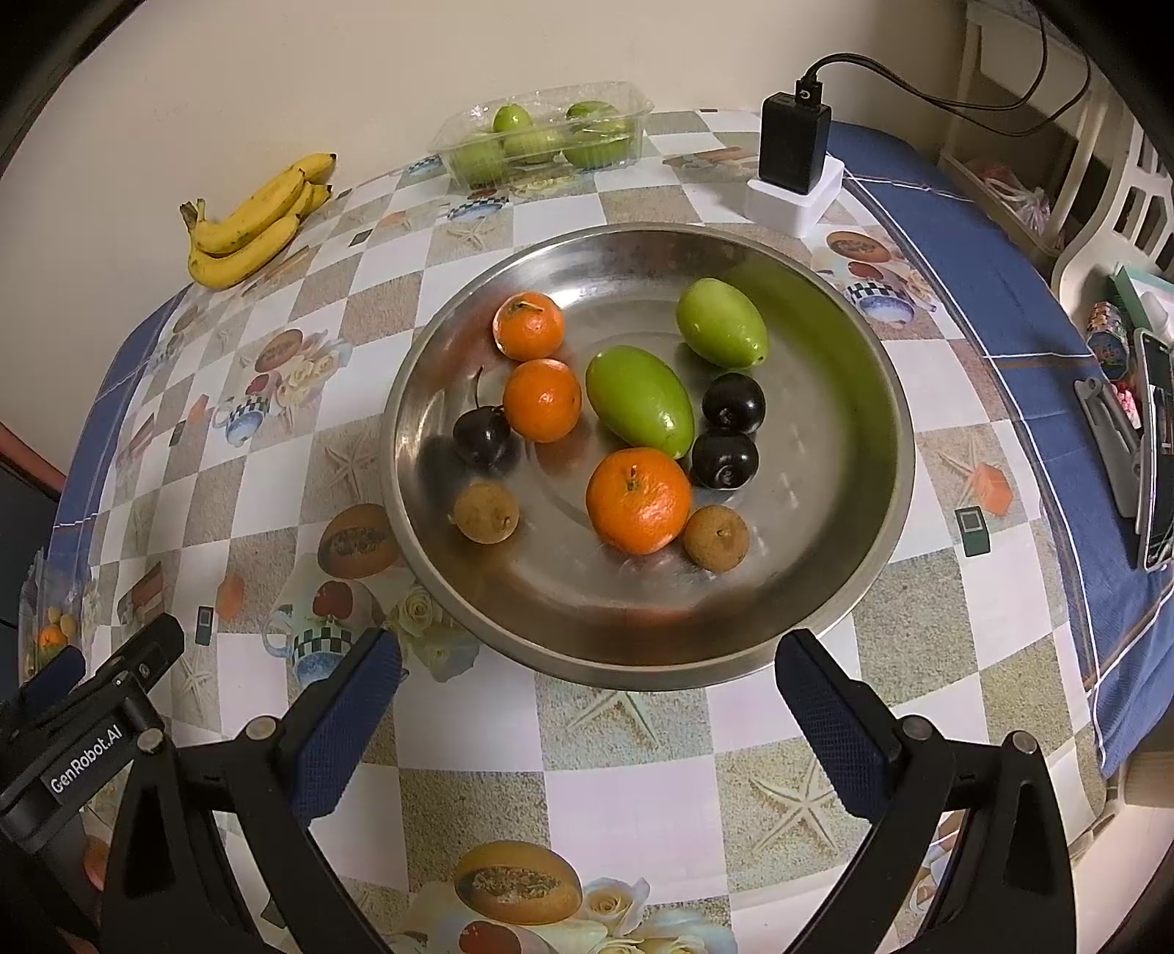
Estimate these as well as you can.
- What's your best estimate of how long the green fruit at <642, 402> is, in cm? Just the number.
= 5.5
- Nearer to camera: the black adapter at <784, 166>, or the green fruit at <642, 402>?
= green fruit
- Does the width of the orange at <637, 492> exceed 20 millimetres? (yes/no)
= yes
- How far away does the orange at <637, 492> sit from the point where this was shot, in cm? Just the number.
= 15.9
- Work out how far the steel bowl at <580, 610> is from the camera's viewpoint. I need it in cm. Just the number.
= 17.8
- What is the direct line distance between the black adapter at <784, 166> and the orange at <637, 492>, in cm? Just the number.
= 25.4
